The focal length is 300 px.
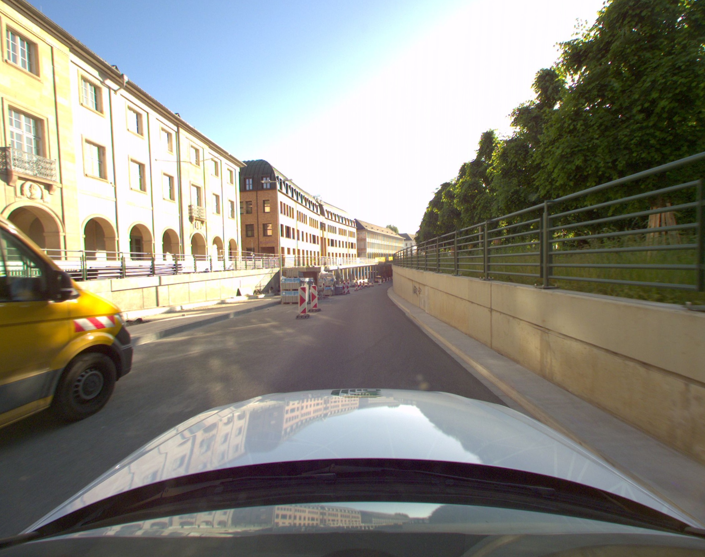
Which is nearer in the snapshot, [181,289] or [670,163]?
[670,163]

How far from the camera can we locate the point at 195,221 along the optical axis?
1115 inches

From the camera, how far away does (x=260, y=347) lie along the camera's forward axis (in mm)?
6712

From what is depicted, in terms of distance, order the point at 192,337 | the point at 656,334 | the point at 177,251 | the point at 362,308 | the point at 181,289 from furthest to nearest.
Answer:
the point at 177,251 > the point at 181,289 > the point at 362,308 > the point at 192,337 > the point at 656,334

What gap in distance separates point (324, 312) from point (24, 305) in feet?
36.6

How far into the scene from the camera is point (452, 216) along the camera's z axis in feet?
94.9

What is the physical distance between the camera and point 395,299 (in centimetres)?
1986

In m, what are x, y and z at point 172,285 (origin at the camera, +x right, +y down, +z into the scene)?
(-10.50, 0.37, 17.79)

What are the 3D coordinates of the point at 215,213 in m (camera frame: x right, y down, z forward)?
(-14.54, -6.79, 32.02)

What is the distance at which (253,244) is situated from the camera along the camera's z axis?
163ft

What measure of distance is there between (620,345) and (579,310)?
1.92ft

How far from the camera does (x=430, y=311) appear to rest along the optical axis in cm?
1087

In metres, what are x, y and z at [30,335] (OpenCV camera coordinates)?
(-2.97, 0.51, 2.81)

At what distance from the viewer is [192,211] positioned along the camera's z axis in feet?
90.8

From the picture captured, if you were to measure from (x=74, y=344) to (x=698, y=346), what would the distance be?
557cm

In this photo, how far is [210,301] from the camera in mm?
21189

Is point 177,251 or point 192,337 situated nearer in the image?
point 192,337

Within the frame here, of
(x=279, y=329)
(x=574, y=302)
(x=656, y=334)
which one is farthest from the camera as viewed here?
(x=279, y=329)

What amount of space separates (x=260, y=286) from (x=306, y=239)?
113 feet

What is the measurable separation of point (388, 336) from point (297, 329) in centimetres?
288

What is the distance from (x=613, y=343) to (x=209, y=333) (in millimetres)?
8513

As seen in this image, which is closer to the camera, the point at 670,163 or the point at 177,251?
the point at 670,163

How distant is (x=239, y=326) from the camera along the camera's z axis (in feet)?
32.1
